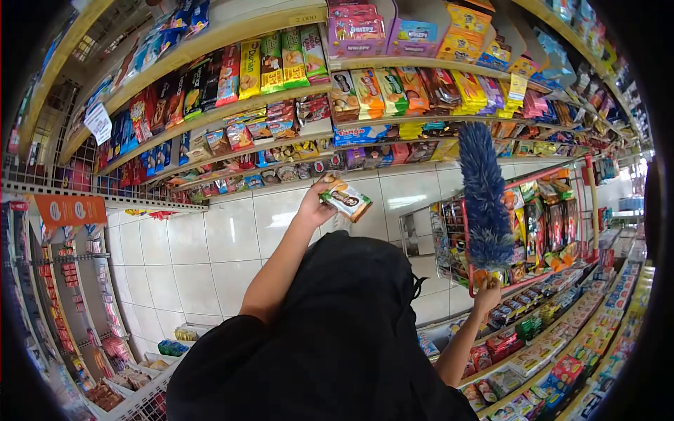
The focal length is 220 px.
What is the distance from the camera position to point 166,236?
50.92 inches

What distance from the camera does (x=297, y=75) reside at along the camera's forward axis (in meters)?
0.392

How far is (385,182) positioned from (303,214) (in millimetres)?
916

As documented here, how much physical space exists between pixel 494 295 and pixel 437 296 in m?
0.871

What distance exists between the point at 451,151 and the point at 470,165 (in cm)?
61.2

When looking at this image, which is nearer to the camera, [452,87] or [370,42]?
[370,42]

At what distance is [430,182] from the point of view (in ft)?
4.148

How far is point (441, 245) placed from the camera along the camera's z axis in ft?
2.374

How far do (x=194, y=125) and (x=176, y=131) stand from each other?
6.5cm

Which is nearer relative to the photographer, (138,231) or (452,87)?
(452,87)

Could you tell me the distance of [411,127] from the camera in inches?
29.27

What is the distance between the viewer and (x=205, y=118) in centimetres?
43.6

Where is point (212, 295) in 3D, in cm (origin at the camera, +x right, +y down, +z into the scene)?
(-81.3, 59.2, 126.8)

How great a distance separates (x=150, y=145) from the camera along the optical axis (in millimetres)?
457

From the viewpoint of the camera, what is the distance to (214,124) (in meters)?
0.669

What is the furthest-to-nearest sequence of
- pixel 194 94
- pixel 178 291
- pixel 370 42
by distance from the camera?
pixel 178 291
pixel 194 94
pixel 370 42

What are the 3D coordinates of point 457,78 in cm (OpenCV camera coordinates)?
(36.1, -37.3, 44.8)

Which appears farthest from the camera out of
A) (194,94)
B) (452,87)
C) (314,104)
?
(314,104)

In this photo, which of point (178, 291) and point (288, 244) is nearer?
point (288, 244)

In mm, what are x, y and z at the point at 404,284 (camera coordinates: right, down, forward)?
(156, 154, 418)

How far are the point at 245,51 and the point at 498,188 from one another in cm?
73.8

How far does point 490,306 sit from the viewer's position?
1.354 ft

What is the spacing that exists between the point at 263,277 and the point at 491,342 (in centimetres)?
124.3
